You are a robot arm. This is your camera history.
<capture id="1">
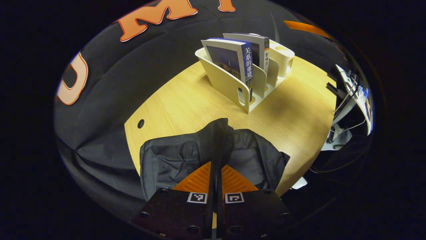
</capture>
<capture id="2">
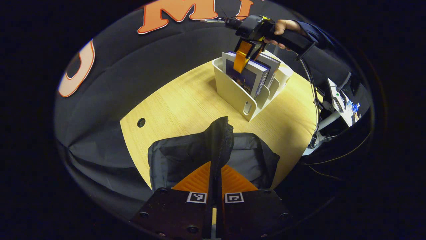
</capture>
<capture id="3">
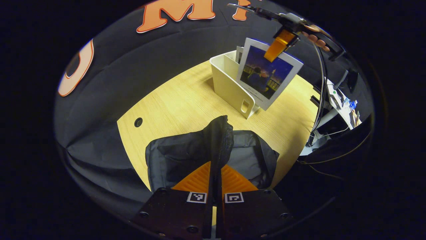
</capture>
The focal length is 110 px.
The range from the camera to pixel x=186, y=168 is 330 millimeters.
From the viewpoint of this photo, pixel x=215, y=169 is 116 millimeters away.
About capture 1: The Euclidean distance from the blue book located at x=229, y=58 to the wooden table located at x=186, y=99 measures 292 millimeters.
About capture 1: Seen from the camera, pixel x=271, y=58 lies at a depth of 320 millimeters.
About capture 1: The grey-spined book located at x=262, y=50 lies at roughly 211 millimeters from the camera.
